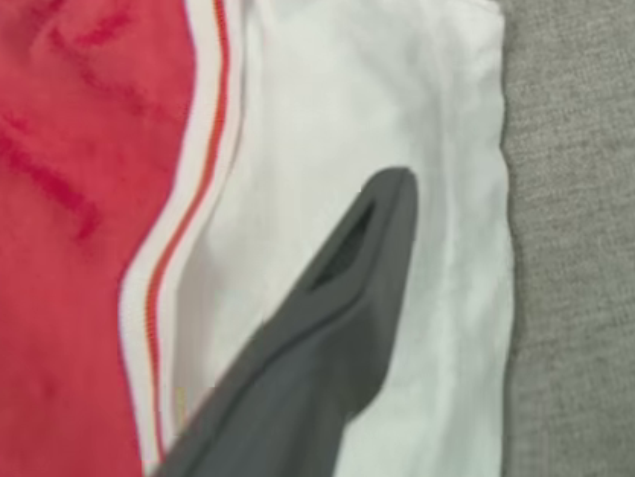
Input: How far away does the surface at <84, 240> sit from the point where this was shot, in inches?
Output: 7.9 inches.
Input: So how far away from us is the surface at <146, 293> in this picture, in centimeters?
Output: 18.7 centimeters.
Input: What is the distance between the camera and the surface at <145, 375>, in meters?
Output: 0.184 meters.
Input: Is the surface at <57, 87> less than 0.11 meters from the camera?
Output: No.
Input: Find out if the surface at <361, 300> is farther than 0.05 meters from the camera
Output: Yes.
